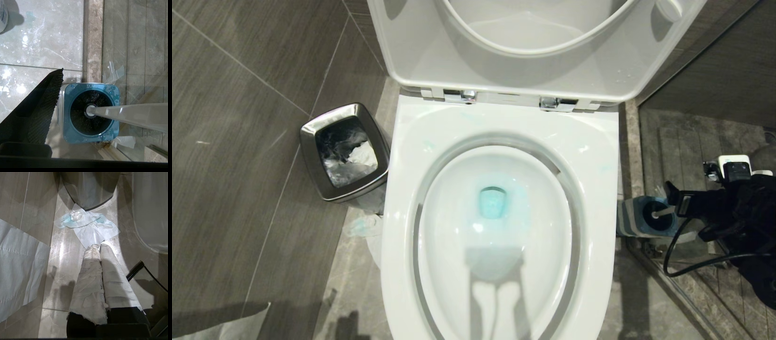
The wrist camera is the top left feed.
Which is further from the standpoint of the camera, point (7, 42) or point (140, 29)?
point (140, 29)

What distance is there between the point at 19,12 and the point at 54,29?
9.4 centimetres

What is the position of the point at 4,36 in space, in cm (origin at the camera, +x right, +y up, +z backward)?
(-19.4, 11.7, -39.6)

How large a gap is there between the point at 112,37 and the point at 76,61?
122mm

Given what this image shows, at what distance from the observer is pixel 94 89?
265 millimetres

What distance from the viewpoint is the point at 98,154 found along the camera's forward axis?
431mm

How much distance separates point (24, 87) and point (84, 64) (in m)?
0.165

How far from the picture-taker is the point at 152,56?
470 millimetres

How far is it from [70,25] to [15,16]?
139mm

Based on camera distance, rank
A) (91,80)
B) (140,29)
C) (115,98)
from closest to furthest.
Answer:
(115,98)
(91,80)
(140,29)

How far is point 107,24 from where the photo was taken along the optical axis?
40.7 cm

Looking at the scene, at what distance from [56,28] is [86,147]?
13.54 inches

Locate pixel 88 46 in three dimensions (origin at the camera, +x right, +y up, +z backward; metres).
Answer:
(0.013, 0.097, -0.395)

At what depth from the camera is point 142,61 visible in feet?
1.502

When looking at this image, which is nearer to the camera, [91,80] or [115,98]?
[115,98]

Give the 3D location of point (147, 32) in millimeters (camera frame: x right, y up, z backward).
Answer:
(206, 169, -466)

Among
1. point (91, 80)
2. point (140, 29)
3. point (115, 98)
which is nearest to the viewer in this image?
point (115, 98)

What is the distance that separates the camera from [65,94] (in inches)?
9.97

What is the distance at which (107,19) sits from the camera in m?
0.407

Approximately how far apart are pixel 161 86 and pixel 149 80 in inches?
1.96

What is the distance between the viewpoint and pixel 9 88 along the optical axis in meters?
0.392

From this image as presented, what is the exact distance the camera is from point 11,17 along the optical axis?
1.317ft

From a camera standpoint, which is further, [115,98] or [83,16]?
[83,16]
